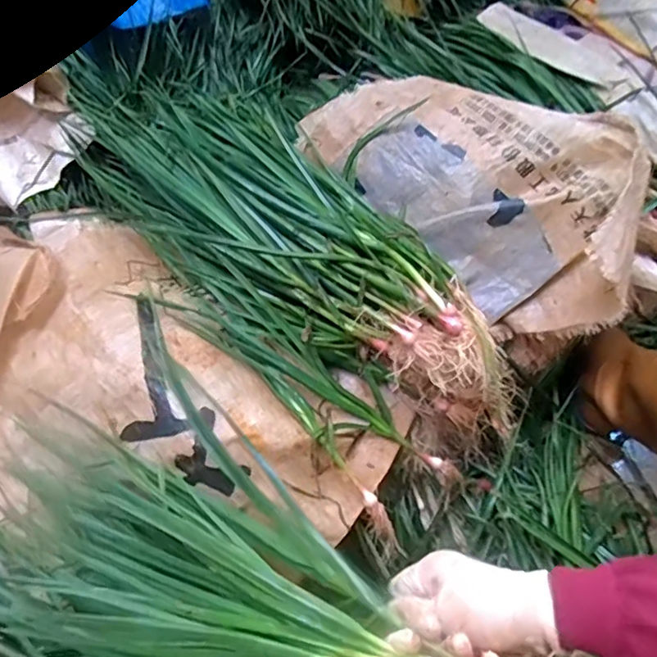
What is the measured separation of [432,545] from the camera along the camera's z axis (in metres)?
0.689

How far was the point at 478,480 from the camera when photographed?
73.2 centimetres

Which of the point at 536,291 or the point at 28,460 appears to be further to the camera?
the point at 536,291

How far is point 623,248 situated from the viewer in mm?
565

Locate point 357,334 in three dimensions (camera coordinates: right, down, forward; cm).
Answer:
(3.4, 0.7, 64.1)

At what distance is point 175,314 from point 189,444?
14.7 cm

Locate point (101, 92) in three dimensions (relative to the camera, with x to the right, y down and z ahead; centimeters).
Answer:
(-32.4, -33.7, 79.5)

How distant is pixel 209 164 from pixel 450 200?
0.299 m

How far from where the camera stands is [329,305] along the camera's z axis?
62.8cm

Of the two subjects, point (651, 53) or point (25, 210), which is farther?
point (651, 53)

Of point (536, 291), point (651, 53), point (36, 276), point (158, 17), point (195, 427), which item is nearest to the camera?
point (195, 427)

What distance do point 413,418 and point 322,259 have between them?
220 millimetres

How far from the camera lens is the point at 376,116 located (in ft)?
2.372

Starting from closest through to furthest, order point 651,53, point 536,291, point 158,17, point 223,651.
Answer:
point 223,651 → point 536,291 → point 158,17 → point 651,53

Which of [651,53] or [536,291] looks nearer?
[536,291]

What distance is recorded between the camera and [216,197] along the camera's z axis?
2.201 feet

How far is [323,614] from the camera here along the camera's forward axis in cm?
37.5

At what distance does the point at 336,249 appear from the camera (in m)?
0.642

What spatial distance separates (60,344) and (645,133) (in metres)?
0.871

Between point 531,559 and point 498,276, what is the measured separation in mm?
345

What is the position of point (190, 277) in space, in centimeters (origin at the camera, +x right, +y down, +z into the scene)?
(-16.2, -6.0, 65.3)

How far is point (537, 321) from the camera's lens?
0.667 meters

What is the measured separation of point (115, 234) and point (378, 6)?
529 millimetres
